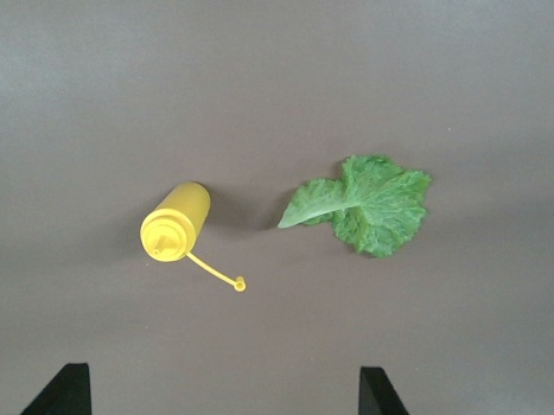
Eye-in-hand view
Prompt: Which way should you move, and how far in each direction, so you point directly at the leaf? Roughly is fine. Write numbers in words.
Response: Right fourteen centimetres, up three centimetres

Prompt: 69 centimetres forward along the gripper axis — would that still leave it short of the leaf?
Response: No

